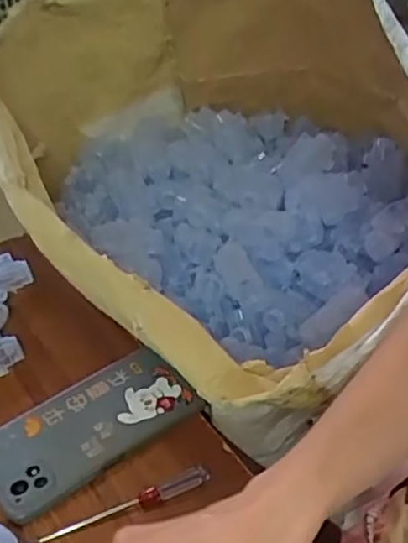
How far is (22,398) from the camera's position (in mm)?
499

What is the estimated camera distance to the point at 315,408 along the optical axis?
0.427 metres

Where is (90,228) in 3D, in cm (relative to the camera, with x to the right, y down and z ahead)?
(-11.2, -4.0, 67.2)

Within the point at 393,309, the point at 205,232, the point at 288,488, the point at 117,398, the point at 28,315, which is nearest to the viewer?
the point at 288,488

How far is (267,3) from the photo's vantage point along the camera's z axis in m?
0.716

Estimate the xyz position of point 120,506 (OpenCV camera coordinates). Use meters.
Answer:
(-0.057, 0.160, 0.430)

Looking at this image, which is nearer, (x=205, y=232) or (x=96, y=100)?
(x=205, y=232)

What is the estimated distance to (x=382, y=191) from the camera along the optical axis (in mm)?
689

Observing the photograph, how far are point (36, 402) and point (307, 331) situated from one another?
0.231 m

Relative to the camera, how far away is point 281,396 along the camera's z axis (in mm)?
416

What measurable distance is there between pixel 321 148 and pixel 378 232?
4.88 inches

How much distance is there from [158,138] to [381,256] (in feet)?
0.994

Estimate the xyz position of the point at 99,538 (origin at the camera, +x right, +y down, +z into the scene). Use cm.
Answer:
(-7.1, 17.9, 42.2)

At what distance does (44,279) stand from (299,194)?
24.8cm

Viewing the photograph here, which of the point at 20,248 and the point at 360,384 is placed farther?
the point at 20,248

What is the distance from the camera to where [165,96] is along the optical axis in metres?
0.784

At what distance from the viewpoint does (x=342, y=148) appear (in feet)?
2.287

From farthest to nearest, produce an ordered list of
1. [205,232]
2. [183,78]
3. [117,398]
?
[183,78] > [205,232] > [117,398]

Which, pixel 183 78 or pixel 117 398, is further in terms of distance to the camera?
pixel 183 78

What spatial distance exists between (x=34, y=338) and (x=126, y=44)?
1.198ft

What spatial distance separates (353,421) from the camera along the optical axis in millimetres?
331

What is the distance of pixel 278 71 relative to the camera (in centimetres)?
76.5

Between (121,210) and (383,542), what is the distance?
415mm
